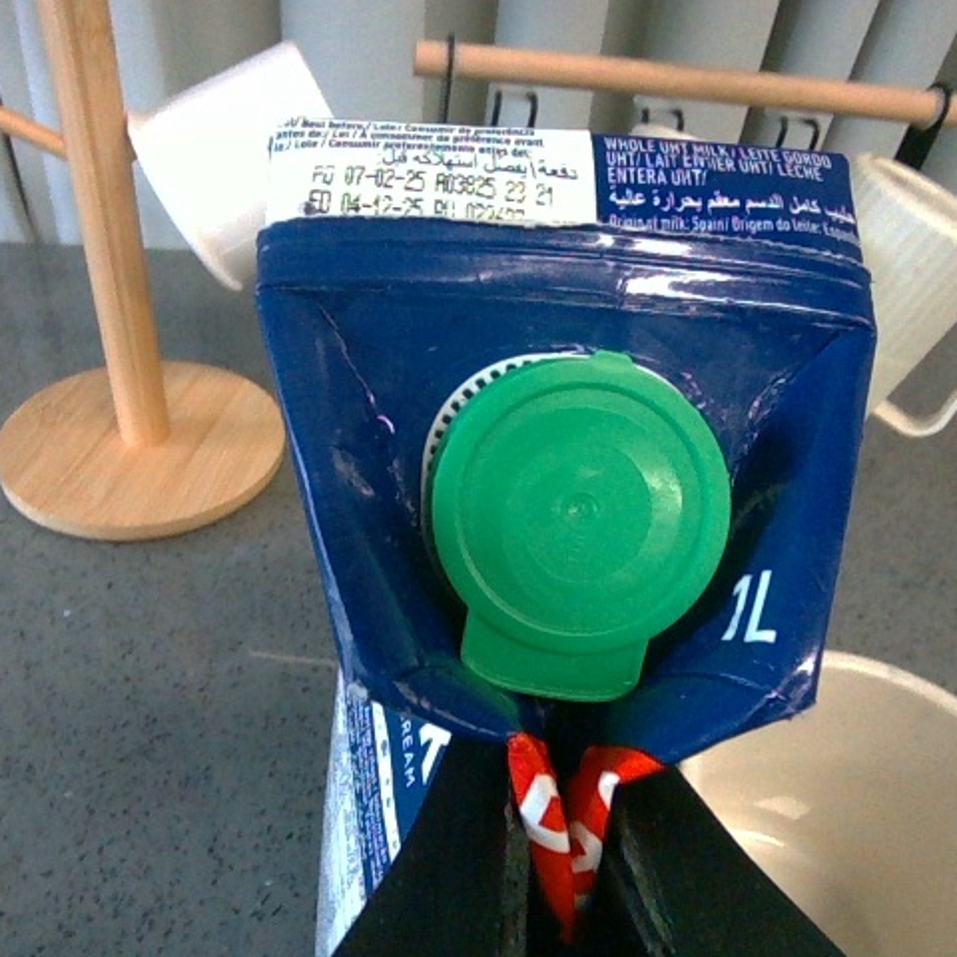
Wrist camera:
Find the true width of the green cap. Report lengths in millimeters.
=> ~29mm
